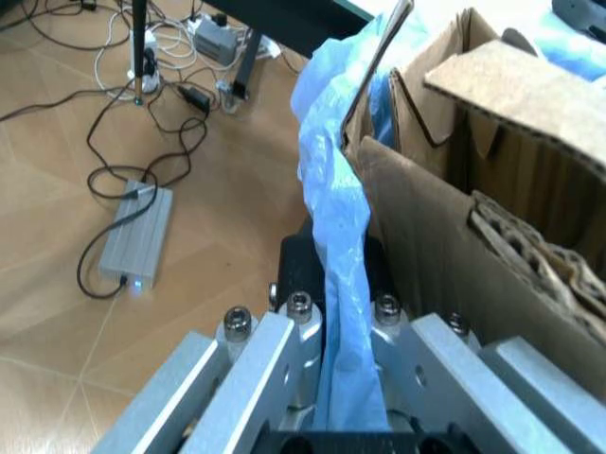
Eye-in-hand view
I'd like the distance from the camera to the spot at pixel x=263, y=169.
48.5 inches
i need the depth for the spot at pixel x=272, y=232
43.1 inches
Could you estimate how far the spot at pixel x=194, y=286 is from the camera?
35.0 inches
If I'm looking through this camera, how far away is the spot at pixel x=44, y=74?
41.5 inches
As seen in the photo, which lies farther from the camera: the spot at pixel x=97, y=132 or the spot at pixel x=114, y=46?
The spot at pixel x=114, y=46
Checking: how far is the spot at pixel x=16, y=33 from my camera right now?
42.9 inches
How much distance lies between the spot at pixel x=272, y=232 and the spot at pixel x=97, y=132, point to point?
25.1 inches
